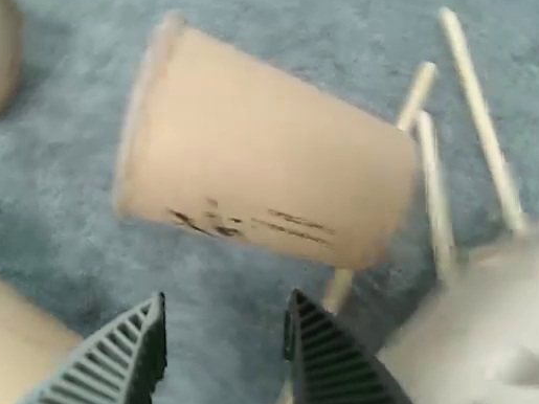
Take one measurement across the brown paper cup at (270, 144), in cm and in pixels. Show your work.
Real size ≈ 5.5 cm
Endpoints: (247, 242), (288, 75)
Size in the image = √((288 − 247)² + (242 − 75)²) = 172 px
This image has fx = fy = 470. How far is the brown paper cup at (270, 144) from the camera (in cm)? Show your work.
Distance = focal length × real size / size in the image = 470 × 5.5 / 172 = 15.0 cm
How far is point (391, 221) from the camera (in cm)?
14.6
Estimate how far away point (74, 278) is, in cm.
19.1
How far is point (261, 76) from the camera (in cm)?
14.4
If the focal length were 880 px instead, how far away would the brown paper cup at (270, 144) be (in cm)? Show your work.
Distance = focal length × real size / size in the image = 880 × 5.5 / 172 = 28.1 cm
